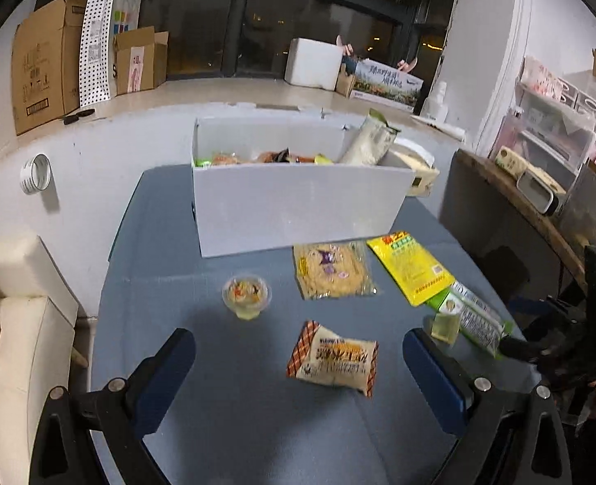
the surface at [335, 428] z-depth: 6.7 inches.
the blue worktop at [240, 445] z-depth: 5.8 inches.
the orange-checked snack packet at [333, 359] z-depth: 8.0 inches.
the surface at [416, 446] z-depth: 6.2 inches.
the surface at [489, 174] z-depth: 20.9 inches.
the surface at [411, 265] z-depth: 12.6 inches.
the surface at [158, 436] range from camera: 5.4 inches.
